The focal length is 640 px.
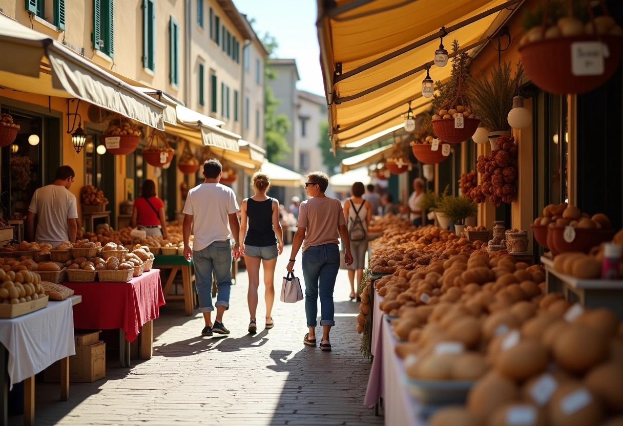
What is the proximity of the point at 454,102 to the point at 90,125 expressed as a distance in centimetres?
639

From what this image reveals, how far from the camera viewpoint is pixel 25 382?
4.78 meters

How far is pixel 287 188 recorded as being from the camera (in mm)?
50875

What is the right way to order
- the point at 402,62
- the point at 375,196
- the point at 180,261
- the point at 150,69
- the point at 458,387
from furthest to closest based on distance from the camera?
the point at 375,196, the point at 150,69, the point at 180,261, the point at 402,62, the point at 458,387

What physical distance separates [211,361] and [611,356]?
5.02 metres

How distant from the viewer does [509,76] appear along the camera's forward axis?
21.5 feet

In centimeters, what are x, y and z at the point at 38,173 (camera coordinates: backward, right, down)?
(-923, -392, -57)

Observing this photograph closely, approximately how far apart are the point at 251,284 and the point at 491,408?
6.17m

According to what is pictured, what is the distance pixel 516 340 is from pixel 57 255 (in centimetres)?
535

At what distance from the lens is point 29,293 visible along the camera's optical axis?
16.0 feet

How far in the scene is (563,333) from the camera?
8.28 feet

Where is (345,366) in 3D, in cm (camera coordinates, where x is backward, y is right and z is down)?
(-661, 35, 158)

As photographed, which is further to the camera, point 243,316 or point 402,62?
point 243,316

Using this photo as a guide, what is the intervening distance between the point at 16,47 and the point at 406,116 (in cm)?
928

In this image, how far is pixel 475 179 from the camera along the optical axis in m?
8.80

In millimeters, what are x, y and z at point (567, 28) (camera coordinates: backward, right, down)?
(-3184, 1267, -914)

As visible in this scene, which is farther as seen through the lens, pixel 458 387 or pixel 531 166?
pixel 531 166

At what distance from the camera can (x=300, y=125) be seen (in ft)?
222

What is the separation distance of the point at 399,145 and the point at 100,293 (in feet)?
32.8

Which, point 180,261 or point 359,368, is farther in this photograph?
point 180,261

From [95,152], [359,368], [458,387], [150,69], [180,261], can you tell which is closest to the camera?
[458,387]

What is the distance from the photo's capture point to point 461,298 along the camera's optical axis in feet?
12.5

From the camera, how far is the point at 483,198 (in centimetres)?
793
